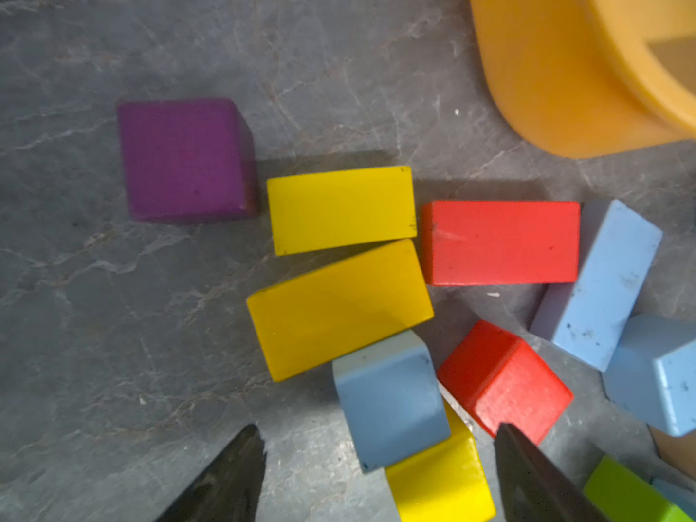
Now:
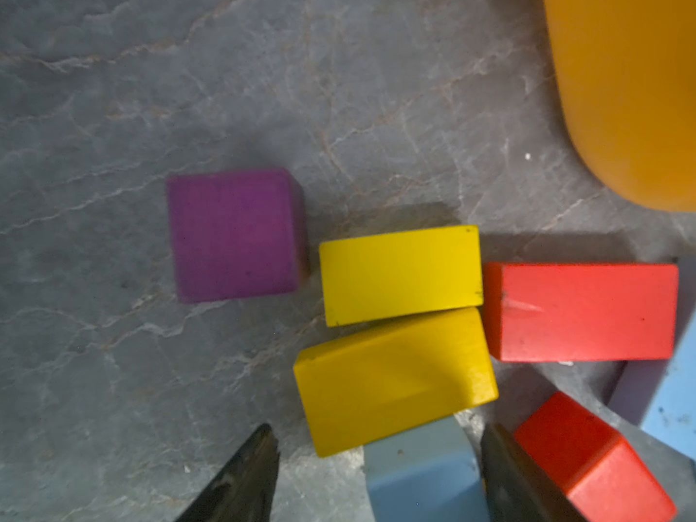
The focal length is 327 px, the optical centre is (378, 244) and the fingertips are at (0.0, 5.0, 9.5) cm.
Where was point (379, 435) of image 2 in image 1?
[329, 357]
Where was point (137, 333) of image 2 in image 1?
[90, 270]
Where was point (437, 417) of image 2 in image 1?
[382, 337]
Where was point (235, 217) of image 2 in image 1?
[184, 141]
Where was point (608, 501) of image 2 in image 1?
[513, 394]
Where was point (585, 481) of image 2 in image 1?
[497, 378]
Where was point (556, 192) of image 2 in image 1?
[482, 144]
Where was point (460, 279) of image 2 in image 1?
[396, 213]
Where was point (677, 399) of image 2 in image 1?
[582, 316]
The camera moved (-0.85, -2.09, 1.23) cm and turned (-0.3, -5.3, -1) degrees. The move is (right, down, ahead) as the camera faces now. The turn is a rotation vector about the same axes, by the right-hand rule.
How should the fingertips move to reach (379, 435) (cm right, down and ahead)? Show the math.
In image 1: (329, 357)
Lens distortion: small
Corrected for the turn = (329, 357) rotated by (0.3, 5.3, 1) degrees = (358, 353)
Disparity in y = 353 - 435 = -82 px
Pixels from centre = 353 - 244 = 109 px
Depth = (focal length × move down - pixels from centre × move ahead) / disparity = (327 × (-2.09) - 109 × 1.23) / (-82) = (-683.43 - 134.07) / (-82) = -817.5 / (-82) = 10.0 cm
Right of the camera ≈ 0.0 cm
Down from the camera ≈ 5.4 cm
From the fingertips = (right, down, depth) - fingertips = (0.0, 5.4, 10.0) - (0.0, 5.0, 9.5) = (0.0, 0.4, 0.5) cm
If I closed now, would that point be between the fingertips? yes
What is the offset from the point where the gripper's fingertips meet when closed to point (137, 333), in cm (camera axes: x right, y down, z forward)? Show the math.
In image 1: (90, 270)
Lens distortion: small
Corrected for the turn = (90, 270) rotated by (0.3, 5.3, 1) degrees = (140, 262)
Disparity in y = 262 - 333 = -71 px
Pixels from centre = 262 - 244 = 18 px
Depth = (focal length × move down - pixels from centre × move ahead) / disparity = (327 × (-2.09) - 18 × 1.23) / (-71) = (-683.43 - 22.14) / (-71) = -705.57 / (-71) = 9.9 cm
Right of the camera ≈ -7.3 cm
Down from the camera ≈ 2.5 cm
From the fingertips = (right, down, depth) - fingertips = (-7.3, 2.5, 9.9) - (0.0, 5.0, 9.5) = (-7.3, -2.5, 0.4) cm
If I closed now, would that point be between the fingertips? no
